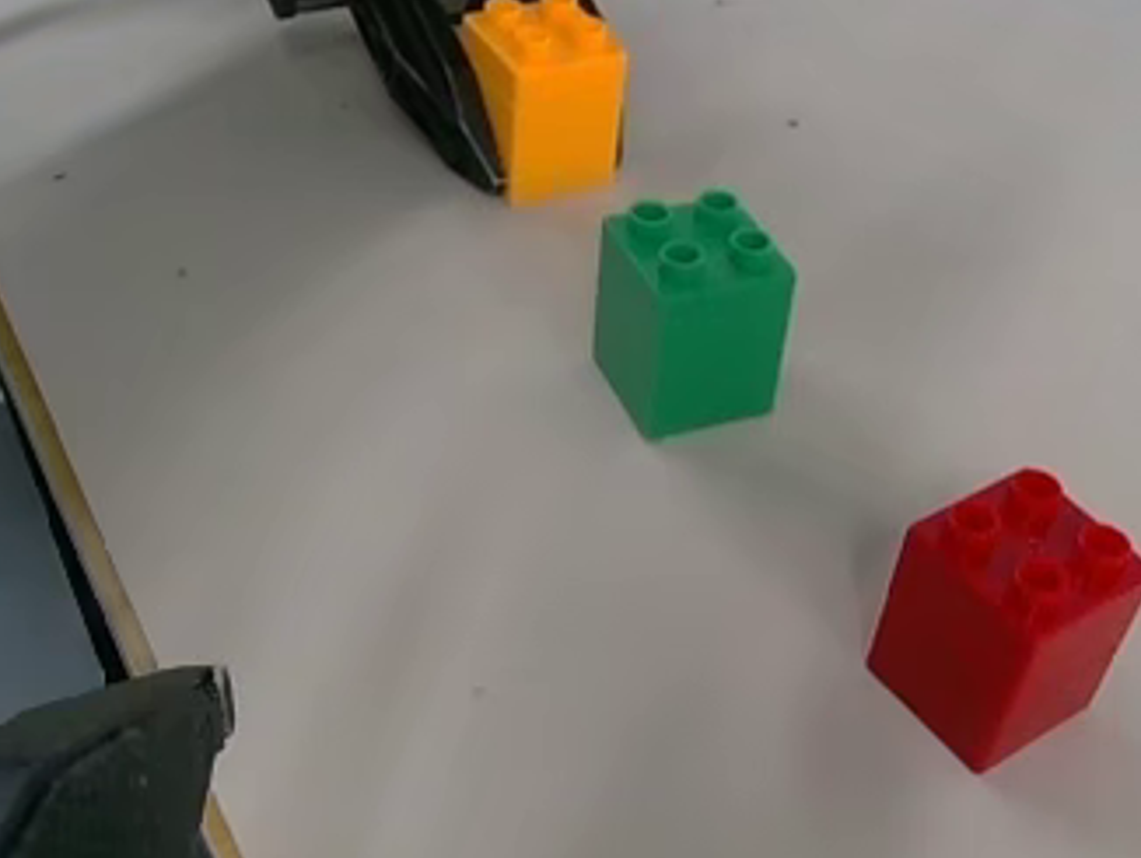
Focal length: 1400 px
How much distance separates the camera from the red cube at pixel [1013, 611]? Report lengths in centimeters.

About 22.4 cm from the camera.

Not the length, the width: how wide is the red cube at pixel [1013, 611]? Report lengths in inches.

Something like 1.9 in.

